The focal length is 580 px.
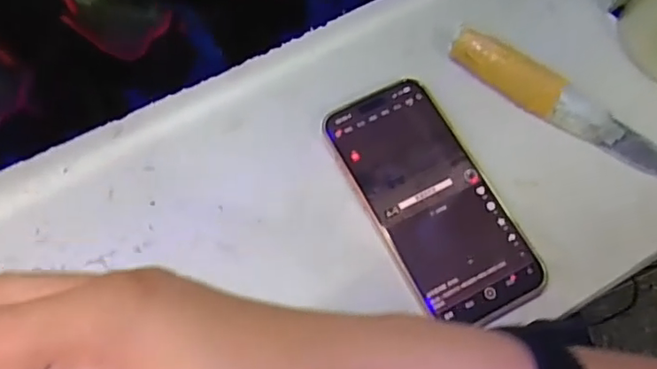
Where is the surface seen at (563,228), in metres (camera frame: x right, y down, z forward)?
(0.154, 0.029, 0.383)

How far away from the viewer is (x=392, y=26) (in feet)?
1.405

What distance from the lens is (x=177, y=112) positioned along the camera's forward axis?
410 mm

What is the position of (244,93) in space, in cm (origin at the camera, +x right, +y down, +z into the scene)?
(-6.0, -6.5, 41.5)

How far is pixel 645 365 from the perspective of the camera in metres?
0.224

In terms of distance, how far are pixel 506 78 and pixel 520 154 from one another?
0.053 m

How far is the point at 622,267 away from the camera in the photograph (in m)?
0.369

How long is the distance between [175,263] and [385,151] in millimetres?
153

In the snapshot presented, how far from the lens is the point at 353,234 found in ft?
1.177

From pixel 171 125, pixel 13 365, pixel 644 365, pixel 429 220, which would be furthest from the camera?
pixel 171 125

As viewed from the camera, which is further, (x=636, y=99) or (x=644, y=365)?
(x=636, y=99)

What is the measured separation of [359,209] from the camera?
365 millimetres

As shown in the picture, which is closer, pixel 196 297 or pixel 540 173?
pixel 196 297

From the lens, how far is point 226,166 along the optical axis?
1.283 ft

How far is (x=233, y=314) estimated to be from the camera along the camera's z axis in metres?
0.164

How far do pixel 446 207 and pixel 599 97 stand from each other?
0.457 ft

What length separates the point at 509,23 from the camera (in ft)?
1.404

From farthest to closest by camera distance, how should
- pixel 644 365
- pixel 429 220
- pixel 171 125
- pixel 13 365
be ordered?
1. pixel 171 125
2. pixel 429 220
3. pixel 644 365
4. pixel 13 365

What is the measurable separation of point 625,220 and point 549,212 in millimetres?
48

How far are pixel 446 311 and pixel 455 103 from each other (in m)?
0.145

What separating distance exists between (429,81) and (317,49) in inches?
3.34

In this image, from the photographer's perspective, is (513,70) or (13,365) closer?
(13,365)

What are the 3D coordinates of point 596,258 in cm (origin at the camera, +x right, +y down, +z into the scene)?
(17.1, 4.8, 37.3)
